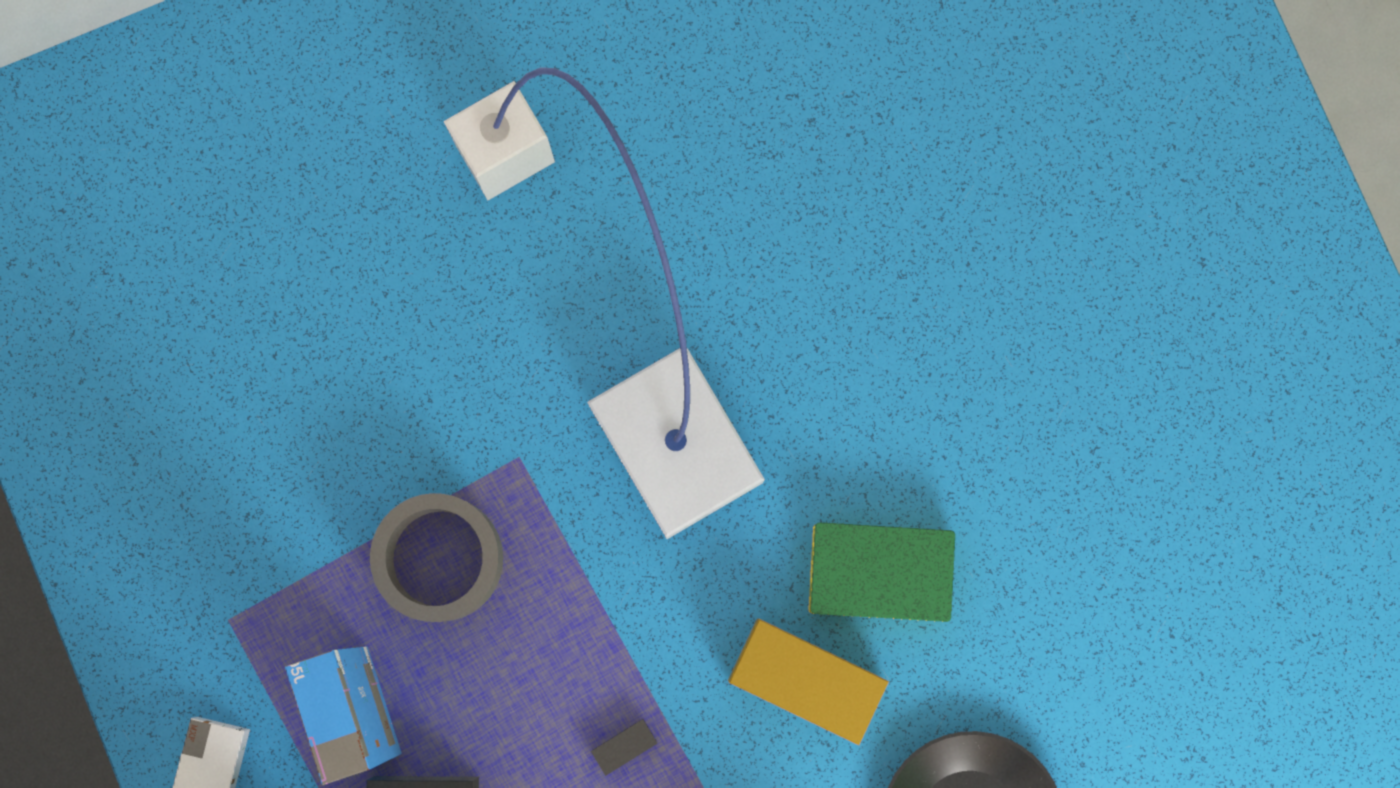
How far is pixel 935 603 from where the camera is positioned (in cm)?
174.3

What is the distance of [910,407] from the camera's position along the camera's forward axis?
1.791 m

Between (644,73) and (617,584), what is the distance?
418 mm

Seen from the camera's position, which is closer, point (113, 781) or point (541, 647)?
point (541, 647)

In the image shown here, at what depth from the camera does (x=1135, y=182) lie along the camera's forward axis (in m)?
1.810

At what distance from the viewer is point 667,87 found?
71.50 inches

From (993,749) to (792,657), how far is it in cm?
18.0

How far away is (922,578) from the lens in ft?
5.726

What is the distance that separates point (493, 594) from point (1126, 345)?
549 millimetres

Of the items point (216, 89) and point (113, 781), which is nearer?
point (216, 89)

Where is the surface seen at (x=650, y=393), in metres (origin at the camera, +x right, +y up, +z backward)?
(-0.039, 0.000, -1.739)

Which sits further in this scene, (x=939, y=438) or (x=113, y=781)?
(x=113, y=781)

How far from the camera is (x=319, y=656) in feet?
5.230

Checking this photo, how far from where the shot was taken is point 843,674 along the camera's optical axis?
1.714 m

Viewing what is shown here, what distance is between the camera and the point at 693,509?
1731 mm

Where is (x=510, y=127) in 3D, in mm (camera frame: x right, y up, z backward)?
(-146, 206, -1711)

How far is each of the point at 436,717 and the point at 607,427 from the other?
0.270 m
